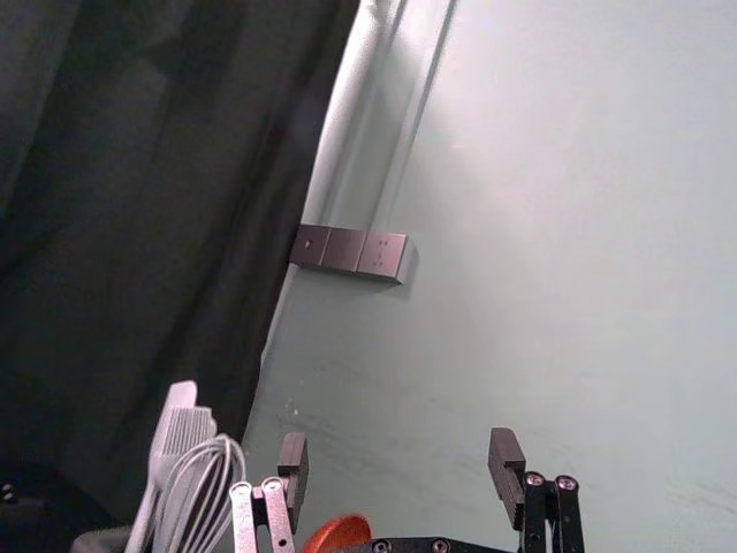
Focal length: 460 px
farther from lens, the spot at pixel (310, 143) or the spot at pixel (656, 515): spot at pixel (310, 143)
sensor-to-spot at pixel (708, 187) distance (mm): 650
the spot at pixel (605, 23) distance from viewpoint (mm): 786
camera depth of the spot at pixel (601, 260) (mm): 692
